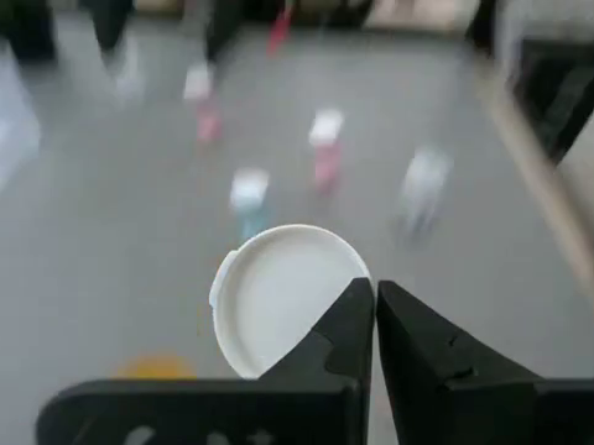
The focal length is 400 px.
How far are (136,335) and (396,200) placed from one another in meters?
0.252

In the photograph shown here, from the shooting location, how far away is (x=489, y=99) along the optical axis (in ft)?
1.724

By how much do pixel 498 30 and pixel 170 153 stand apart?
46.8cm

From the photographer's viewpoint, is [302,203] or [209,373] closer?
[209,373]

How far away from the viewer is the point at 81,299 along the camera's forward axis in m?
0.312

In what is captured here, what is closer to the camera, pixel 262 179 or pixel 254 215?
pixel 254 215

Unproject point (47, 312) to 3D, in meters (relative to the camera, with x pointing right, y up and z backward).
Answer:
(-0.178, -0.065, -0.305)

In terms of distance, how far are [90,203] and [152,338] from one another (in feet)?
0.520

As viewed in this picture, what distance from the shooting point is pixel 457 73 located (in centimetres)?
57.1

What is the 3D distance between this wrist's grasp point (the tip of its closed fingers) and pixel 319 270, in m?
0.017

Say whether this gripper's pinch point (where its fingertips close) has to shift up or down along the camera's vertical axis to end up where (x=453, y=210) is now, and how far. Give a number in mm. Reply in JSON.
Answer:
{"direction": "up", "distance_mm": 32}

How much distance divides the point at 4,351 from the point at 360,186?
1.013 feet

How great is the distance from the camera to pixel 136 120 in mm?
470

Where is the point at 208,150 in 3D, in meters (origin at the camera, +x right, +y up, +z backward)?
(-0.092, 0.077, -0.437)

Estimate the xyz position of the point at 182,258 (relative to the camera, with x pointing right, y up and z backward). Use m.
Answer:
(-0.092, -0.030, -0.339)

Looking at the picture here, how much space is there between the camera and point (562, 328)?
11.47 inches

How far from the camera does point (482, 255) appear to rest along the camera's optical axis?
0.341 m

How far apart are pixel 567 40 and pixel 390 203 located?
1.675 feet

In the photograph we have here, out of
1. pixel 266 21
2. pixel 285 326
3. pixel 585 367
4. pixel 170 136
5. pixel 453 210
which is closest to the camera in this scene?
pixel 285 326

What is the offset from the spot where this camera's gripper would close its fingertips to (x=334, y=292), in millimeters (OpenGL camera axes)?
(-11, 1, -1)

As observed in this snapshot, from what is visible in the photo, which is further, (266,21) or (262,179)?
(266,21)

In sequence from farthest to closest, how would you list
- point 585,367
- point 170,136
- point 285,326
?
point 170,136
point 585,367
point 285,326

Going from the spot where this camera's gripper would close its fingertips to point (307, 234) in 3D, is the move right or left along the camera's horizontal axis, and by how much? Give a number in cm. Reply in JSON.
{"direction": "left", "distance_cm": 1.9}

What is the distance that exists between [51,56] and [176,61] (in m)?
0.147

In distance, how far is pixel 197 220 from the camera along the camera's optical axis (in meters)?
0.368

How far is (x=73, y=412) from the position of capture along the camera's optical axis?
38 mm

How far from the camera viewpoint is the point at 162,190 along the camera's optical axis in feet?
1.292
